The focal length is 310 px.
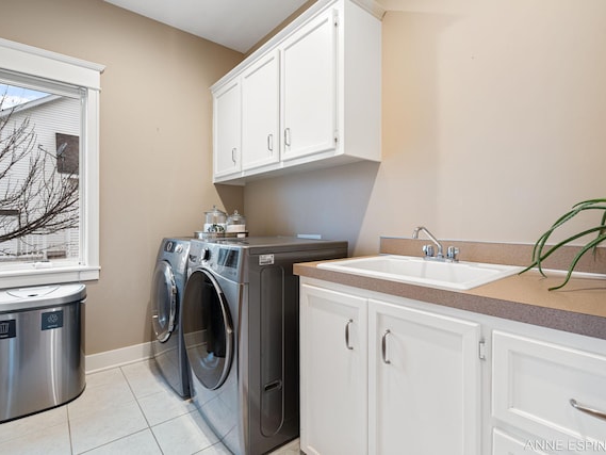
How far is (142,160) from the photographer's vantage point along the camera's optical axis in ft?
8.09

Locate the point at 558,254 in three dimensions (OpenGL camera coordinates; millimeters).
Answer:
(1000, -104, -1222)

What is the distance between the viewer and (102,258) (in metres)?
2.31

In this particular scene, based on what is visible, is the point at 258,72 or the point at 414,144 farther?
the point at 258,72

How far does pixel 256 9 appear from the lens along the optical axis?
92.2 inches

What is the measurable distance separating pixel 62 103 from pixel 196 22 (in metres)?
1.20

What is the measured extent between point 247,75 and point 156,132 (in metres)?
0.91

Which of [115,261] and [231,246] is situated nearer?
[231,246]

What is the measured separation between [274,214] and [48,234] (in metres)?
1.64

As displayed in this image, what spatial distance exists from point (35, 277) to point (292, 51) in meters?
2.23

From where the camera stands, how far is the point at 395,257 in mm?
1678

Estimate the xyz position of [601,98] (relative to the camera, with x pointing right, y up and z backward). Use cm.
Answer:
(108, 47, -113)

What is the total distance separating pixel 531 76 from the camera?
1.29m

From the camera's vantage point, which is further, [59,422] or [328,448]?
[59,422]

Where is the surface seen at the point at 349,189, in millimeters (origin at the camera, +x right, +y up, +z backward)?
(301, 247, -2003)

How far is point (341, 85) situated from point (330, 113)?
145mm

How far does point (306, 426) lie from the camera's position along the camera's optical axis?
138 cm

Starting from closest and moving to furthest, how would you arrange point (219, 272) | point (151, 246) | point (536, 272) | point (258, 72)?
point (536, 272) < point (219, 272) < point (258, 72) < point (151, 246)

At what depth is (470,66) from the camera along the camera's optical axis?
1460 mm

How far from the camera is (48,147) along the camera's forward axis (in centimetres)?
218

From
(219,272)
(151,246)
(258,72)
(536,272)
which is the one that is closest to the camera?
(536,272)

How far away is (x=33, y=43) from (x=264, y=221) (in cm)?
199

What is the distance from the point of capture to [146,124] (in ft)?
8.13
